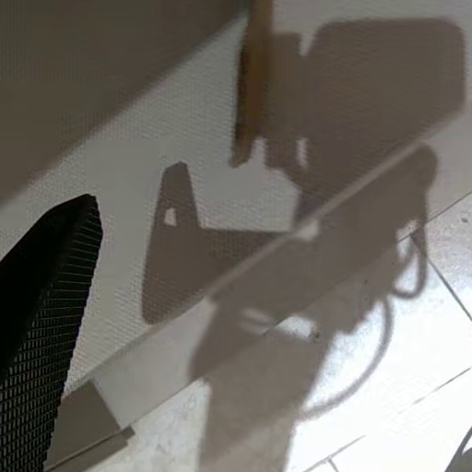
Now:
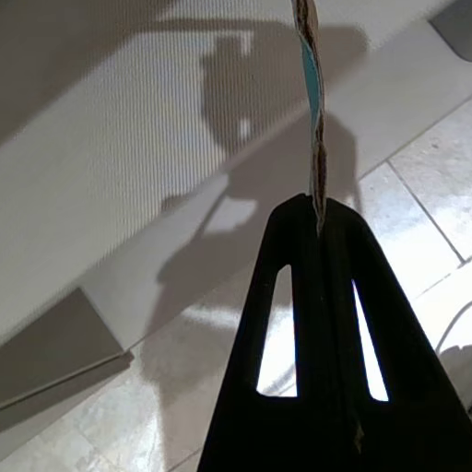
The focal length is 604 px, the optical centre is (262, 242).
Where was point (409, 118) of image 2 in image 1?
[435, 191]
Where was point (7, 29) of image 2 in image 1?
out of view
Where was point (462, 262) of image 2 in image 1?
out of view
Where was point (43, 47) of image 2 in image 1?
out of view
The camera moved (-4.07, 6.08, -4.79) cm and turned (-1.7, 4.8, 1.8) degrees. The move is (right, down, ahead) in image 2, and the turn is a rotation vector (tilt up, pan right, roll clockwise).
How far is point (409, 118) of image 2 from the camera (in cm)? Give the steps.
Match in image 1: (435, 191)
Lens distortion: small
Corrected for the turn = (435, 191) rotated by (1.7, -4.8, -1.8) degrees = (380, 170)
Shift in y = 170 - 118 = 52 px
Pixels from centre = 170 - 242 = -72 px
Depth = (focal length · move down - pixels from centre · move ahead) / shift = (604 · 6.08 - (-72) · (-4.79)) / 52 = (3672.32 - 344.88) / 52 = 3327.44 / 52 = 64.0 cm
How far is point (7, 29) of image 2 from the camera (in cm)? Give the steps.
Match in image 1: out of view, so can't triangulate
Depth by eye ≈ 26.2 cm
